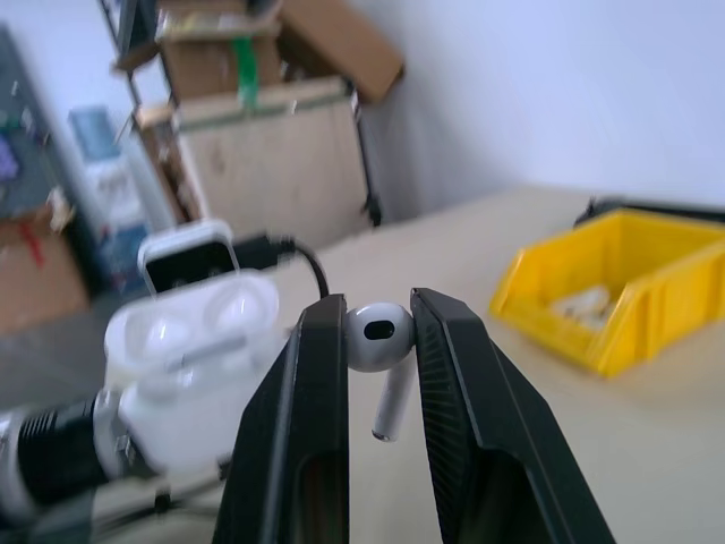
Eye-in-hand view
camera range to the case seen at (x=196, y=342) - 0.144 metres
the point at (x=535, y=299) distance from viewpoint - 0.424 metres
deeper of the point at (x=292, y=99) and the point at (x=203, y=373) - the point at (x=292, y=99)
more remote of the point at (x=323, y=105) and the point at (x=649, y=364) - the point at (x=323, y=105)
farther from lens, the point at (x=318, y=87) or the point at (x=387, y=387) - the point at (x=318, y=87)
